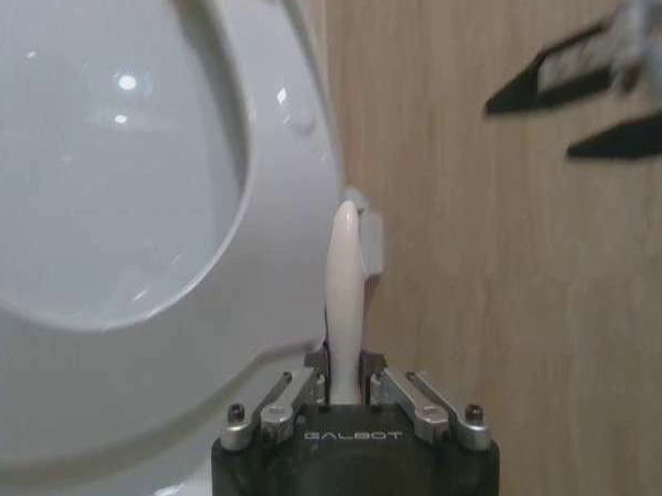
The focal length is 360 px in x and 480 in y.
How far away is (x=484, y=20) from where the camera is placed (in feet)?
1.846

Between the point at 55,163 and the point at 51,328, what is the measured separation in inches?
4.13

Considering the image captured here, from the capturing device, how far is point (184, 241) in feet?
0.978

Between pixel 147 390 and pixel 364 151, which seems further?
pixel 364 151

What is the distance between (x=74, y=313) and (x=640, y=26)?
34.1 centimetres

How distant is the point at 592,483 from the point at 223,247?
0.516 metres

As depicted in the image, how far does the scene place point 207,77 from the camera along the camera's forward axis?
0.332 meters

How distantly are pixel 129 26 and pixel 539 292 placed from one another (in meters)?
0.520

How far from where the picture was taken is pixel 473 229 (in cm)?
54.1

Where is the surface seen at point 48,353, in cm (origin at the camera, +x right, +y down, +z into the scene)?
(-15.9, 4.5, 19.8)

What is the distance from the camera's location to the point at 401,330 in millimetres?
654

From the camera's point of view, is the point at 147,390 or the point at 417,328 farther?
the point at 417,328

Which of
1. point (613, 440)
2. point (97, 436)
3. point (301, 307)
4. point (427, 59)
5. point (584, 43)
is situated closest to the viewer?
point (584, 43)

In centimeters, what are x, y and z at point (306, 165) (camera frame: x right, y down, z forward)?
(-2.2, -5.3, 30.7)

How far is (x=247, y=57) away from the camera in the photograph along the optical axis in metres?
0.307

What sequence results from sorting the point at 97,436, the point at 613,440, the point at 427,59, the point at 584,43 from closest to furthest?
the point at 584,43, the point at 97,436, the point at 613,440, the point at 427,59

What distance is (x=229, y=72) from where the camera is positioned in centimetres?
30.4

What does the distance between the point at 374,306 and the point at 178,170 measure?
475mm

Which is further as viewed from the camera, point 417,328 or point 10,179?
point 417,328

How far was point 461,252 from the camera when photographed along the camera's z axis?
0.557m

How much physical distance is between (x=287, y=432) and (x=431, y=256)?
514 mm

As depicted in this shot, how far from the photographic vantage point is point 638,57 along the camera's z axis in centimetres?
15.4

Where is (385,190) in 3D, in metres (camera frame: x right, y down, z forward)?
(0.102, -0.081, 0.679)
